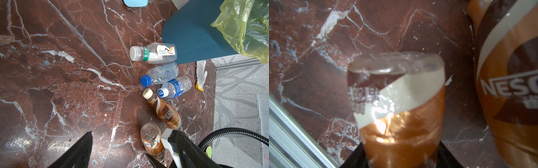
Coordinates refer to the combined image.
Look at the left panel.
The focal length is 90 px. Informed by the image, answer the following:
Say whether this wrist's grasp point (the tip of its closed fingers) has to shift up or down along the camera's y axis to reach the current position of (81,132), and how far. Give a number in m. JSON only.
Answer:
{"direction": "down", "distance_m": 0.052}

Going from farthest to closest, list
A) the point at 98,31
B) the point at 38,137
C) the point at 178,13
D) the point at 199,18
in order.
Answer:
the point at 178,13 → the point at 199,18 → the point at 98,31 → the point at 38,137

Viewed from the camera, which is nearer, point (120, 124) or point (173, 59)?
point (120, 124)

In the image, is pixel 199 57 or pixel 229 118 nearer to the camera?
pixel 199 57

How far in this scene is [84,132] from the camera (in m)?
0.215

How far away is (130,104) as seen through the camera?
28.7 centimetres

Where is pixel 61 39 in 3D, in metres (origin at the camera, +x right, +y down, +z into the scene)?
(-0.157, -0.089, 0.204)

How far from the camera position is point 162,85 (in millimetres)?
375

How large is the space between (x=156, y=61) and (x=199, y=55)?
0.162 metres

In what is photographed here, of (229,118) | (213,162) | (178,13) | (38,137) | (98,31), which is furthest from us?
(229,118)

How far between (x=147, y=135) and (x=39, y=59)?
0.292 m

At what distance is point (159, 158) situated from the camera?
0.877ft

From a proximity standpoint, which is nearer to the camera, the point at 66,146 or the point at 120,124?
the point at 66,146

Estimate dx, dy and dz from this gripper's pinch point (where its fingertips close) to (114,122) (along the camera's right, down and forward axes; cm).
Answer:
(-5.2, 4.7, 16.2)

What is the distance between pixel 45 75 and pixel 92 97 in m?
0.097

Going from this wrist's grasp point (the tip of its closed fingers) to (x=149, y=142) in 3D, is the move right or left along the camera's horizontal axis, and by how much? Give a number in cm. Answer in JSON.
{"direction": "right", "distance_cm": 4.1}

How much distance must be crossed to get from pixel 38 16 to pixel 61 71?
4.25 inches

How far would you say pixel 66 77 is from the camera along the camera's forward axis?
20.4cm

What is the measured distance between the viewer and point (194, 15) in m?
0.284

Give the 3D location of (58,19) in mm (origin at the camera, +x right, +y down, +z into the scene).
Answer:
(-163, -129, 203)

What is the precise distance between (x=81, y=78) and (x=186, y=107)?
470mm

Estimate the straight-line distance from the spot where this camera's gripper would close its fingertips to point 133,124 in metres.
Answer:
0.207

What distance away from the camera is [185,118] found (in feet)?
1.480

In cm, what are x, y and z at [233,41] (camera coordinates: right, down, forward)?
(23.3, -9.3, 22.1)

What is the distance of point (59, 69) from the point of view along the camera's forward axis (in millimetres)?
199

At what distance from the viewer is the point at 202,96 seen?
1.887 ft
